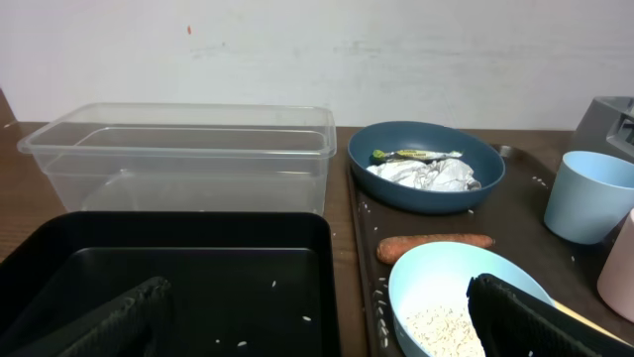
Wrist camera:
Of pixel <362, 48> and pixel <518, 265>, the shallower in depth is pixel <518, 265>.
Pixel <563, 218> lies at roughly 34.7 cm from the camera.
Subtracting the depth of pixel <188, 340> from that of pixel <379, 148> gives 24.6 cm.
